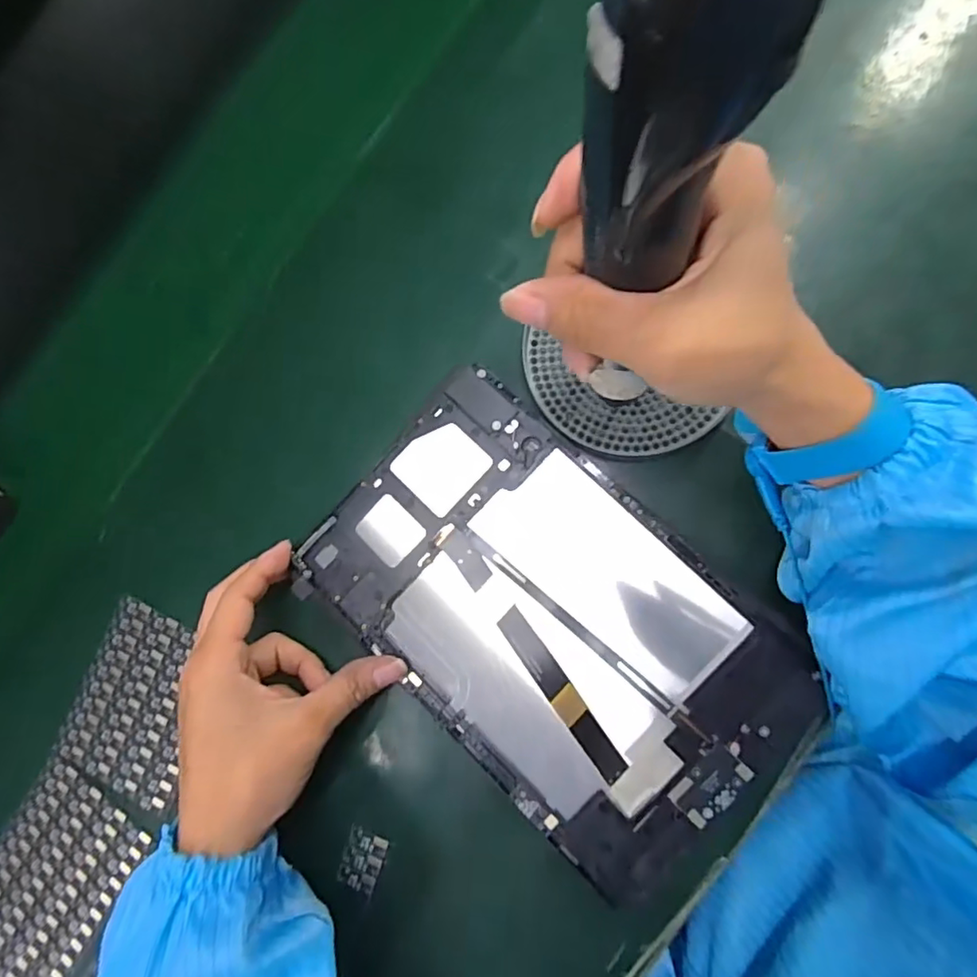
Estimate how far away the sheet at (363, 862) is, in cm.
31.9
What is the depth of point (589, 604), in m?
0.30
